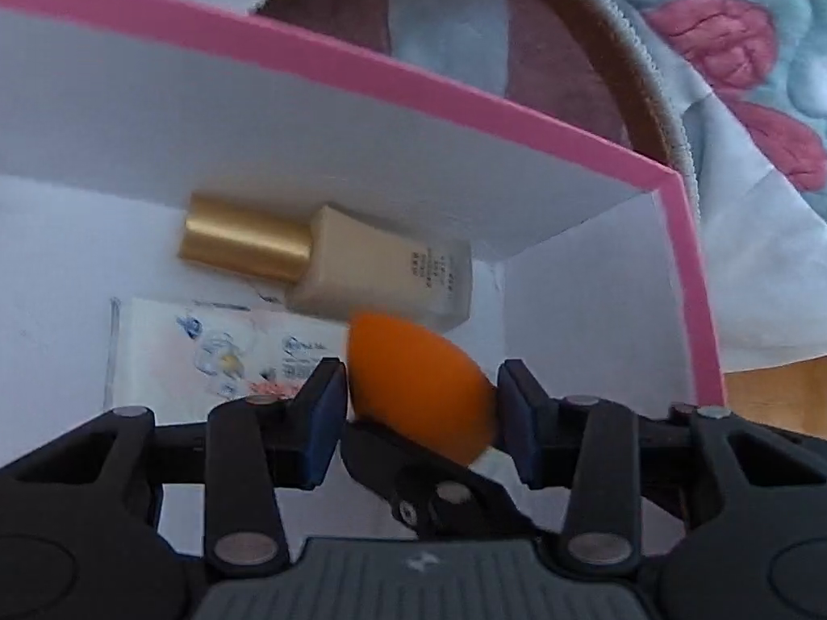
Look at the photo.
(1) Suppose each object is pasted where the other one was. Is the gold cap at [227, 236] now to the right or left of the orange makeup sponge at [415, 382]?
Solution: right
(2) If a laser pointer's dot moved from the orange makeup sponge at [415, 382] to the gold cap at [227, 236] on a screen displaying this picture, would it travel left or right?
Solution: left
